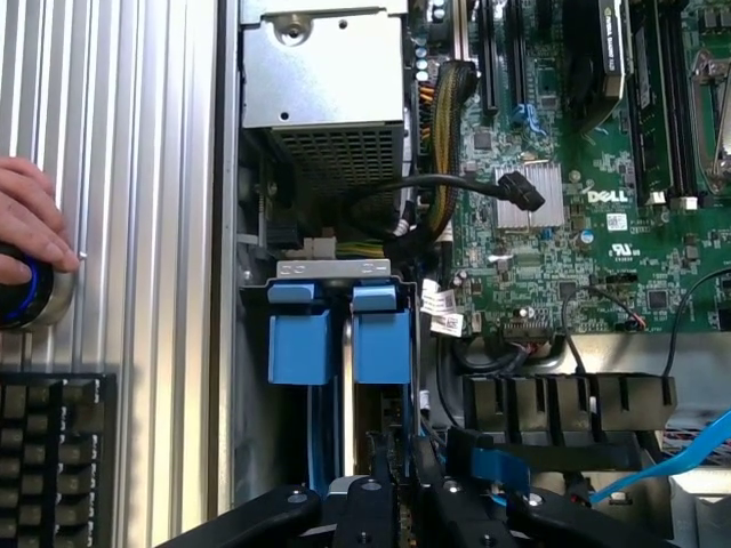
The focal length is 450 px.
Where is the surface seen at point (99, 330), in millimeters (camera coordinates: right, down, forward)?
(-206, 40, 346)

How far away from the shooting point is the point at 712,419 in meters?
0.302

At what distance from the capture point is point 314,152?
0.644ft

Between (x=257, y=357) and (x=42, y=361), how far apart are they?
0.262 m

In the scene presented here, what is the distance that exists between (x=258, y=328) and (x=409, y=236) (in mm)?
102

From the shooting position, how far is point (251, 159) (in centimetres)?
18.8

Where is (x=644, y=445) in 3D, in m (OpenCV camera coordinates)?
(0.137, 0.082, 0.218)

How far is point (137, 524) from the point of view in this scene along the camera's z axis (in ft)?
1.075

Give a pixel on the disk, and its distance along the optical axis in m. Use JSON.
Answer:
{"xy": [382, 338], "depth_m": 0.171}

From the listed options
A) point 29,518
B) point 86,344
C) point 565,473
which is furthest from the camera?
point 86,344

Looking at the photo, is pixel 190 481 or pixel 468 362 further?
pixel 190 481

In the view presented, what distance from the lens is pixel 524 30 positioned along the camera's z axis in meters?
0.322

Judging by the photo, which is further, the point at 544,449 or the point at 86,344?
the point at 86,344

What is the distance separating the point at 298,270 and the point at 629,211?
0.817 feet

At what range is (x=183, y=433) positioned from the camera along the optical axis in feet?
1.095

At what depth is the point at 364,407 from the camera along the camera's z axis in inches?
6.85

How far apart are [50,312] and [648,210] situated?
43.8 cm

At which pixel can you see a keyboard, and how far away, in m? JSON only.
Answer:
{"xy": [58, 457], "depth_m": 0.301}

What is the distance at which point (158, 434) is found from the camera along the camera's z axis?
1.098 feet
